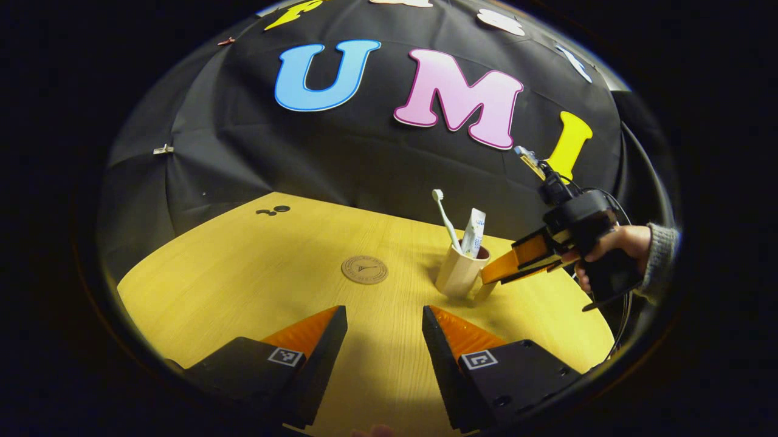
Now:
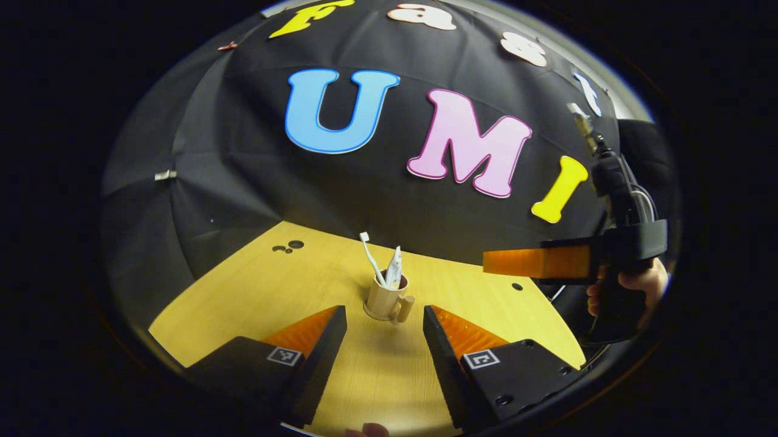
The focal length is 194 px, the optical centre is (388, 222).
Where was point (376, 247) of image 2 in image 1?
[370, 212]
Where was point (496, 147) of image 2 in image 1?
[488, 97]
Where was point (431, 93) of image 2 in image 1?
[413, 52]
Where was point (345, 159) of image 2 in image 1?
[332, 117]
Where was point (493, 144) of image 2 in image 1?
[483, 94]
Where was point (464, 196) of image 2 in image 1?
[460, 146]
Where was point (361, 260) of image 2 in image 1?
[351, 223]
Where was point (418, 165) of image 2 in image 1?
[405, 113]
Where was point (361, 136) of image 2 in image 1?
[345, 92]
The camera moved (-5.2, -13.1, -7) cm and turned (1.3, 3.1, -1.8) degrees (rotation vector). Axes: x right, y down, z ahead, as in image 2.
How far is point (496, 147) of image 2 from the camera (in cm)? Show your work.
Match in image 1: (488, 97)
Lens distortion: too large to triangulate
Depth by eye: about 48.5 cm
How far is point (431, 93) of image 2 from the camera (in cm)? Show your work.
Match in image 1: (413, 52)
Lens distortion: too large to triangulate
Depth by eye: about 42.2 cm
